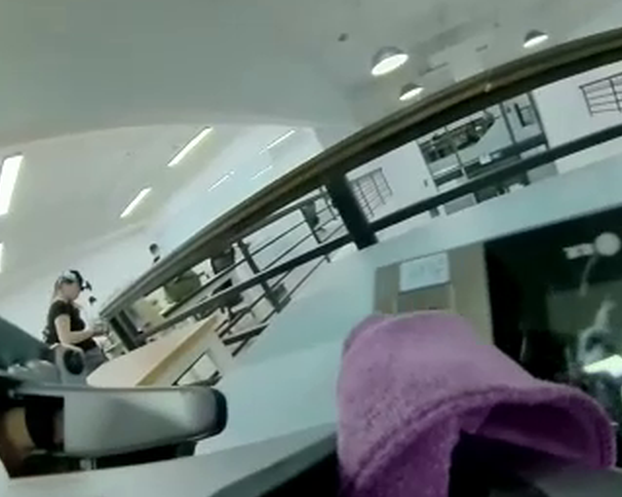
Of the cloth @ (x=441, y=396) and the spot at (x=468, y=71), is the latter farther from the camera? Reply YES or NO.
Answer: YES
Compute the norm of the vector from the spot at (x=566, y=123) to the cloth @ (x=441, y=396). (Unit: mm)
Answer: 6873
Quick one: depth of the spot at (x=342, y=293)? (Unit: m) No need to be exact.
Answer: 0.49
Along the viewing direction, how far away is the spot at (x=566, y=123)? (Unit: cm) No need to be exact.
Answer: 421
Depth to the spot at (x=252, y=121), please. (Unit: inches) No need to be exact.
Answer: 129
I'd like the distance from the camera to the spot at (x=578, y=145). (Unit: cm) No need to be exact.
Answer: 49
